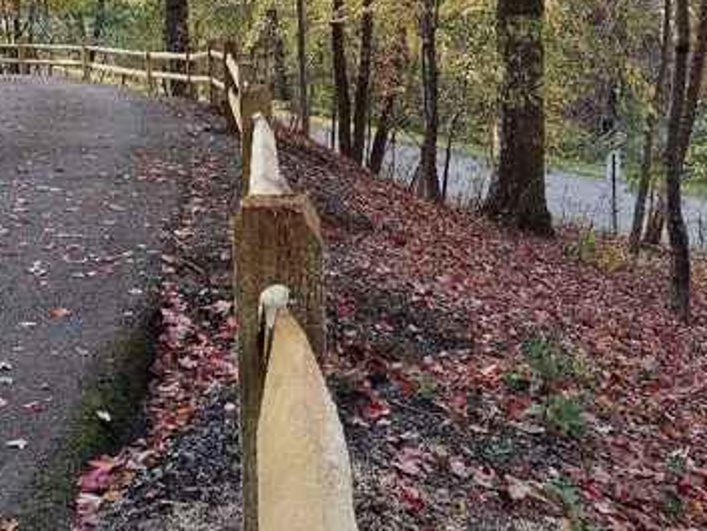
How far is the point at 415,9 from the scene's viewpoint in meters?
13.9

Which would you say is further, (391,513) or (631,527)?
(631,527)

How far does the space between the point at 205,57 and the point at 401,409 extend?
411 inches

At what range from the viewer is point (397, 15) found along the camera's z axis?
14.1 metres

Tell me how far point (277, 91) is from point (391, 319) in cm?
1981

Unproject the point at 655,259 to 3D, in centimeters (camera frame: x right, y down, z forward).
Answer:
(526, -15, 1674)

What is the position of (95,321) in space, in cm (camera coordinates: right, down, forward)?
(-151, 33, 520)

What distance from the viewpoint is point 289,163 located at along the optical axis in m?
10.1

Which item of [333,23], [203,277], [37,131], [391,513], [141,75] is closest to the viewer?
[391,513]

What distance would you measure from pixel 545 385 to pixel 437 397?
1058 millimetres

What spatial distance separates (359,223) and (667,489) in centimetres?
460

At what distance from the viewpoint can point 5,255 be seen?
6.20m

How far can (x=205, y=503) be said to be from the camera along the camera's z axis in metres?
3.57

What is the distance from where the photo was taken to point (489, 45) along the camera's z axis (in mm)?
13491

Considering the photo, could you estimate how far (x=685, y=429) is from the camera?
6470 millimetres

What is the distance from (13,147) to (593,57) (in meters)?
10.9

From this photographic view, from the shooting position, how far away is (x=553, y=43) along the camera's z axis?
46.9 ft

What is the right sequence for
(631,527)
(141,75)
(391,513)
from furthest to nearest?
(141,75), (631,527), (391,513)

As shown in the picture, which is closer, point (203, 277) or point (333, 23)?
point (203, 277)

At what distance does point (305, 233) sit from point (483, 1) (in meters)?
13.5

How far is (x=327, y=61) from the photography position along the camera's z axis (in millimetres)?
23183

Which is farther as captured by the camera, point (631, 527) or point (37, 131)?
point (37, 131)

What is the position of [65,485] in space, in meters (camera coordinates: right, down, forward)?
(-1.16, 0.89, 3.62)
